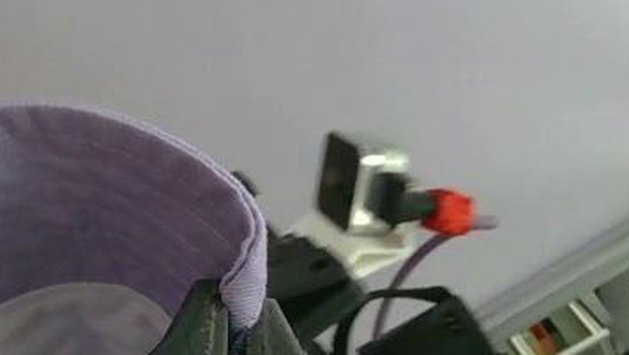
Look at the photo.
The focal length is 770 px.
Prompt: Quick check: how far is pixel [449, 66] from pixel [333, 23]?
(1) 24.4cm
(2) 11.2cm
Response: 2

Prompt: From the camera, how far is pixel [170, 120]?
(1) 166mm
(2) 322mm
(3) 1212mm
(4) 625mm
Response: 4

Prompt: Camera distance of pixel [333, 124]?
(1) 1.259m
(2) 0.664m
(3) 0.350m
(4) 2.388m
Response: 2

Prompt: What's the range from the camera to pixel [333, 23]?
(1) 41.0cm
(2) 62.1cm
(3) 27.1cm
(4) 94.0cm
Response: 2

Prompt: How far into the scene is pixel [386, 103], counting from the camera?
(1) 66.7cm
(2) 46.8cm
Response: 1

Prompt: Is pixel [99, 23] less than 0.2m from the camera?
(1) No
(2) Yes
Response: 1

